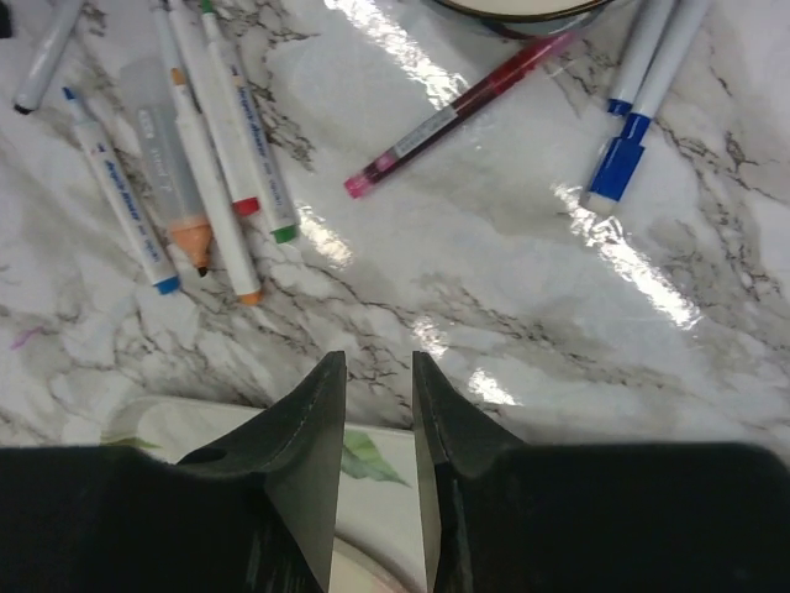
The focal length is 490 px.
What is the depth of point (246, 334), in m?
0.262
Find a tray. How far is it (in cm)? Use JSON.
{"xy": [161, 414], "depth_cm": 28.7}
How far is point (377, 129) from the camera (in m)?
0.217
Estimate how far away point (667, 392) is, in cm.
22.2
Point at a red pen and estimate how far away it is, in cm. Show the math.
Location: (457, 111)
Edge pixels: (348, 191), (560, 35)
Size in the image = √((560 - 348)² + (191 - 35)²) = 263 px
Real size ≈ 10.7 cm
Depth = focal length × real size / size in the image = 490 × 10.7 / 263 = 19.9 cm
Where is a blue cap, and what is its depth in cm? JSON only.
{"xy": [621, 161], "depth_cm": 18.9}
